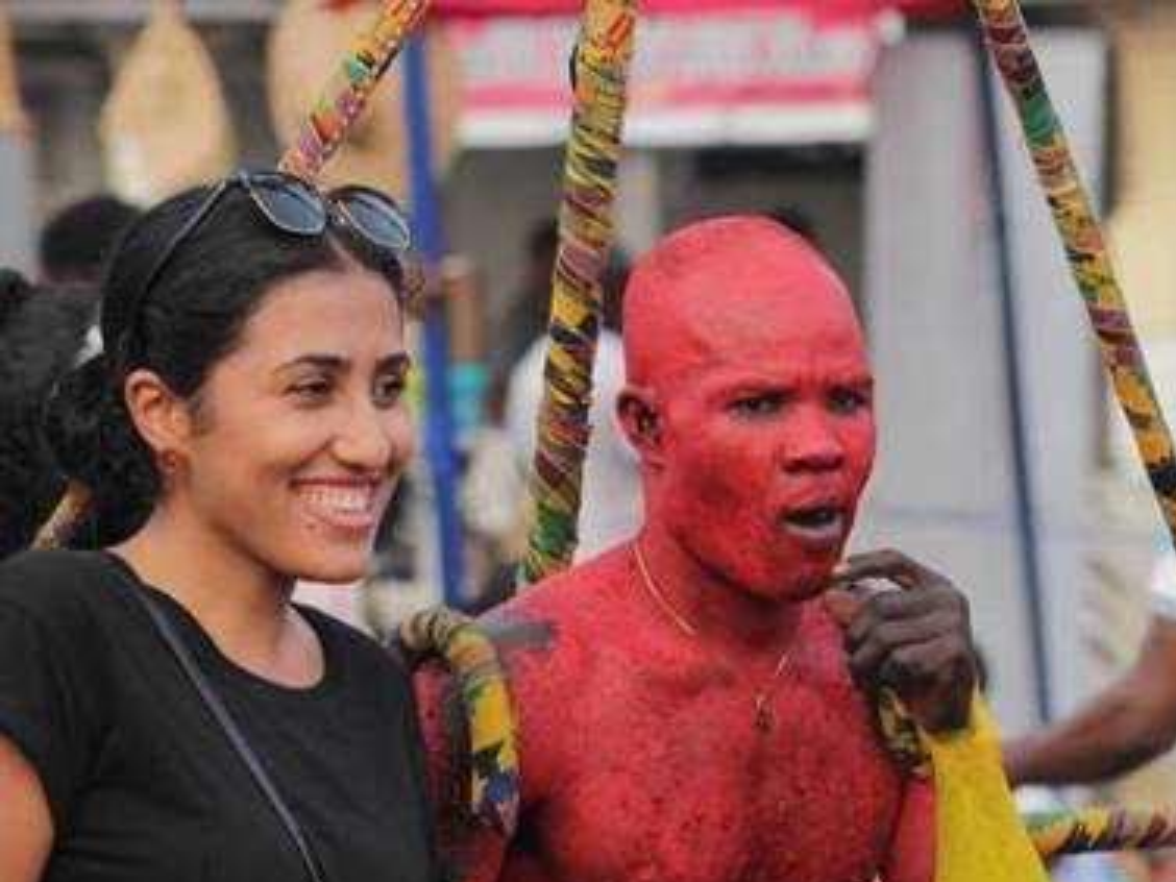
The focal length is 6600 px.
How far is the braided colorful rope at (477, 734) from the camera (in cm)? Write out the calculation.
Edge pixels: (418, 612), (510, 833)
Actual size: about 21.3 cm
Apparent size = sqrt((510 - 418)^2 + (833 - 612)^2) = 239 px
Depth = focal length * actual size / apparent size = 6600 * 21.3 / 239 = 588.2 cm
